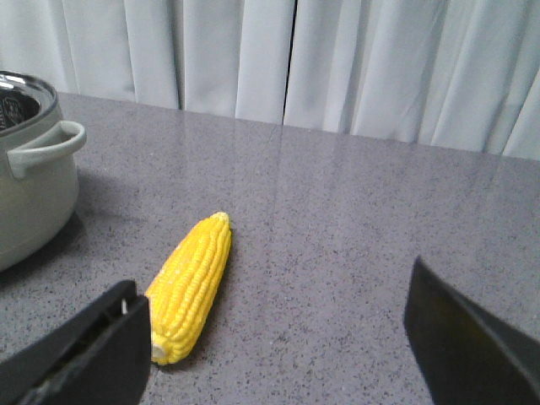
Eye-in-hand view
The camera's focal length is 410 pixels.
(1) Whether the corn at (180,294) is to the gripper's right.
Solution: no
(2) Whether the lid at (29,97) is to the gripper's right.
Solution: no
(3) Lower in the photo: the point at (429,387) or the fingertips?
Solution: the point at (429,387)
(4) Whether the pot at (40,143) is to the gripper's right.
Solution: no
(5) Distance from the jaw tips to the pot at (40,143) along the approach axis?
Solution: 23.7 cm
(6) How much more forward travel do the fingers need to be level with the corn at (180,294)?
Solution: 16.7 cm
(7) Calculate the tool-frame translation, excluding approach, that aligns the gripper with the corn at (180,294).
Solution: 6.9 cm to the left, then 11.0 cm down
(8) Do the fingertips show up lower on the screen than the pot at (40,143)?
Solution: yes
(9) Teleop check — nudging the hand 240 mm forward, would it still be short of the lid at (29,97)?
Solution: yes
